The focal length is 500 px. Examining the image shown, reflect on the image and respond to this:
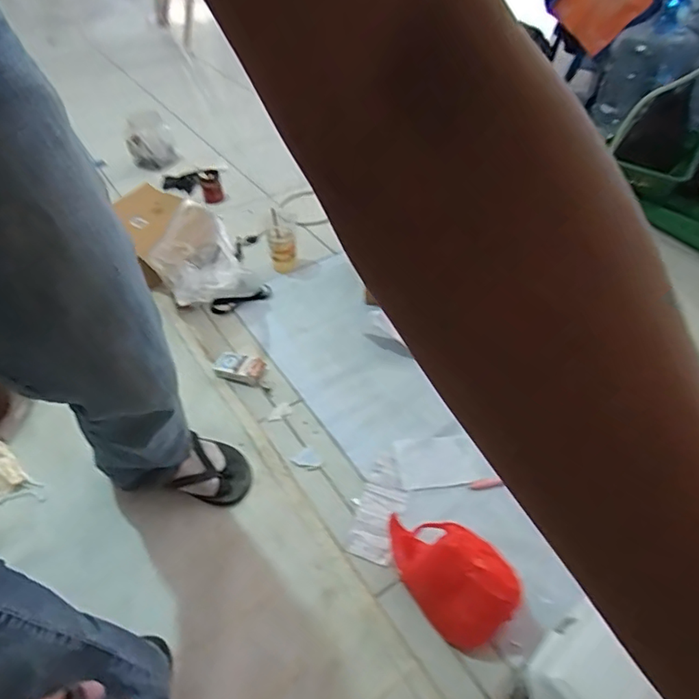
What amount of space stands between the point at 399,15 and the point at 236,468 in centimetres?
86.2

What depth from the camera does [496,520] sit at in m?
0.83

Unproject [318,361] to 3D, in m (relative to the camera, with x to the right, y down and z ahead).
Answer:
(-0.069, 0.027, 1.124)

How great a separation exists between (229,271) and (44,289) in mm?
695

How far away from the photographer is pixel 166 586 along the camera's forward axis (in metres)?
0.79

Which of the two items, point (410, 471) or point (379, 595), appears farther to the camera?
point (410, 471)

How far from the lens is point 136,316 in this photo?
1.563 ft

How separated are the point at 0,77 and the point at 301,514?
2.333 ft

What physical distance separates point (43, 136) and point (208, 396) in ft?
2.37

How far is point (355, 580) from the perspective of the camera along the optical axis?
79.0cm

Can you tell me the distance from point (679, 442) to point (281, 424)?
896 mm

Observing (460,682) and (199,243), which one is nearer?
(460,682)

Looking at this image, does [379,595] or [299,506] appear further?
[299,506]

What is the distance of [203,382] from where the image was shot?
1072 millimetres

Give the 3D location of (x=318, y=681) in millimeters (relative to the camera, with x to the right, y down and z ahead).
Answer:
(-43, 462, 702)

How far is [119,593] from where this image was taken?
0.77m

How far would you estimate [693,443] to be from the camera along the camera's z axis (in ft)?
0.45

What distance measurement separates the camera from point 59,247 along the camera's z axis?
40.5 cm

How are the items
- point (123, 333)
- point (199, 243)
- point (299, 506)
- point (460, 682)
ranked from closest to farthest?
point (123, 333)
point (460, 682)
point (299, 506)
point (199, 243)

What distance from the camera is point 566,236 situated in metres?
0.15

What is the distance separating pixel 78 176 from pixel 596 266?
0.40 m

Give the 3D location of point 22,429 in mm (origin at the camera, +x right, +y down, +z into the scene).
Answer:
(-650, 159, 1005)

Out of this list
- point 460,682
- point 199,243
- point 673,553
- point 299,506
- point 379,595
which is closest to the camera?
point 673,553
